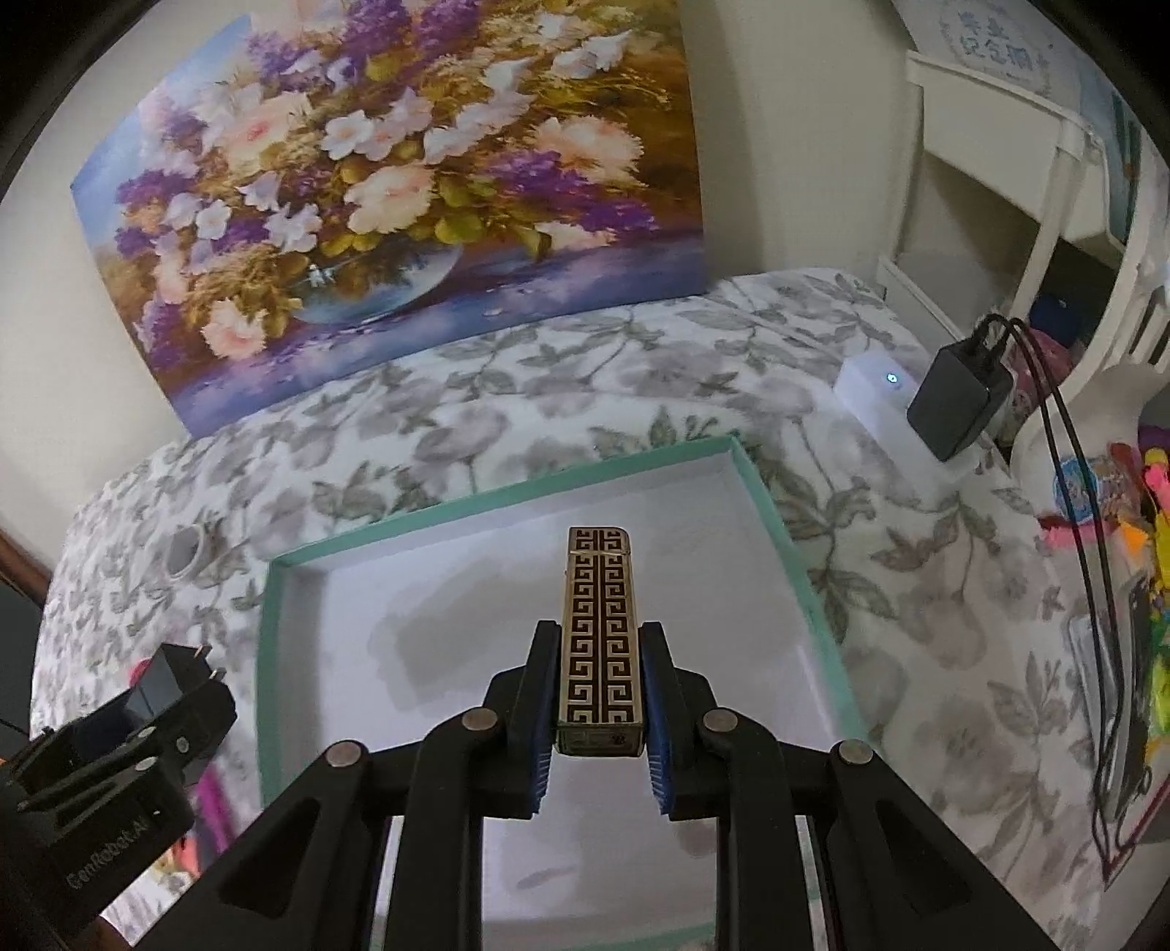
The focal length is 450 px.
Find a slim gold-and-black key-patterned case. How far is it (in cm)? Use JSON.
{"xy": [599, 711], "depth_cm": 8.8}
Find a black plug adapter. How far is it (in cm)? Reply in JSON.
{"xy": [964, 388], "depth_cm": 17.1}
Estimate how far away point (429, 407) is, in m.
0.321
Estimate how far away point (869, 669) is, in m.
0.189
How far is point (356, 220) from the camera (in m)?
0.265
